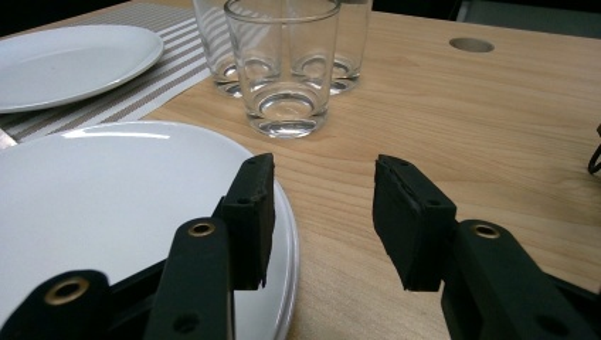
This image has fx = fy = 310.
(1) What's the distance from my viewpoint to point (x=543, y=122)?
a. 16.9 cm b. 23.9 cm c. 33.8 cm
Solution: b. 23.9 cm
(2) Tell me the distance between the camera and point (x=364, y=155).
a. 9.0 cm b. 13.8 cm c. 21.2 cm
Solution: c. 21.2 cm
(3) Depth estimate for point (x=391, y=233), please.
a. 15.5 cm b. 8.7 cm
Solution: b. 8.7 cm
(4) Distance of point (x=391, y=233) relative to point (x=92, y=254)?
a. 14.6 cm b. 6.9 cm
Solution: a. 14.6 cm
(5) Judging by depth only, is point (x=251, y=95) nearer to the viewer than point (x=163, y=27)?
a. No b. Yes
Solution: b. Yes
(6) Give the 3D distance separating point (x=163, y=27) and point (x=253, y=199).
a. 24.8 cm b. 14.0 cm c. 7.9 cm d. 44.1 cm
Solution: d. 44.1 cm
